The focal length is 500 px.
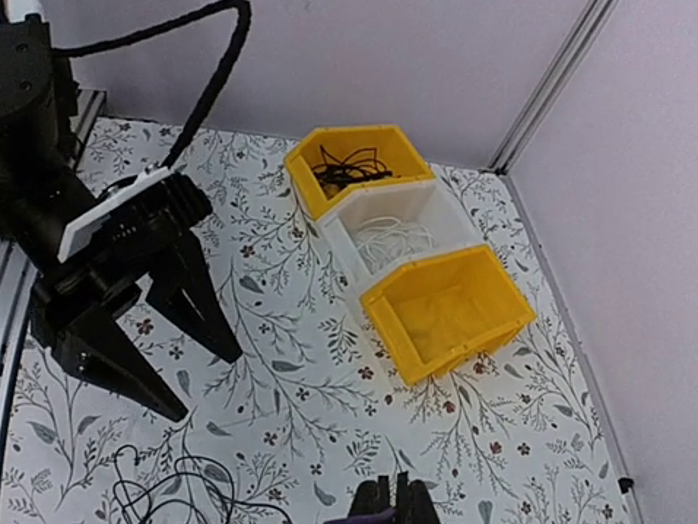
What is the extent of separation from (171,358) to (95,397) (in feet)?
0.30

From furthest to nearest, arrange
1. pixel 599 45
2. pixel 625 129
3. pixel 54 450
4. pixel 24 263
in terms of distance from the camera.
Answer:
1. pixel 599 45
2. pixel 625 129
3. pixel 24 263
4. pixel 54 450

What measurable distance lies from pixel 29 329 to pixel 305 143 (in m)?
0.42

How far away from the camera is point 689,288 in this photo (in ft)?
1.68

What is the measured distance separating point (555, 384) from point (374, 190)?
353mm

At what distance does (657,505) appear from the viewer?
50.3cm

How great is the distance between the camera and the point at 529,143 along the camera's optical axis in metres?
0.85

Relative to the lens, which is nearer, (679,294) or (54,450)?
(54,450)

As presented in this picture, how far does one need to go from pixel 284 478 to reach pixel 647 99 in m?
0.66

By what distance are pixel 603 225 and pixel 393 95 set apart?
399 millimetres

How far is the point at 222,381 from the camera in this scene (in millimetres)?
496

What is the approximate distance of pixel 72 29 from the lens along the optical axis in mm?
624

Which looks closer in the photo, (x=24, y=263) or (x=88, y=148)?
(x=24, y=263)

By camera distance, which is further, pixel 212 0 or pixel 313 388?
pixel 212 0

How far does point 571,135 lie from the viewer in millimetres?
743

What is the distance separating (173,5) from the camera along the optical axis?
0.62m

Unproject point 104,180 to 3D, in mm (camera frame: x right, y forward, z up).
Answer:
(-330, 609, 106)

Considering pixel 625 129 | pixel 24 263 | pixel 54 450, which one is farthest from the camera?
pixel 625 129

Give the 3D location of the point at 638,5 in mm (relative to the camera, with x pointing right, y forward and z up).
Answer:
(430, 587, 386)

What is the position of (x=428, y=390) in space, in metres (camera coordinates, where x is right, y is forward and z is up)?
(0.091, 0.557, -0.149)

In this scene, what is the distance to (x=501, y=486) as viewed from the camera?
50.2 cm

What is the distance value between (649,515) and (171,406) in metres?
0.61

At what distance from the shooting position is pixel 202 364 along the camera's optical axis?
50.0cm
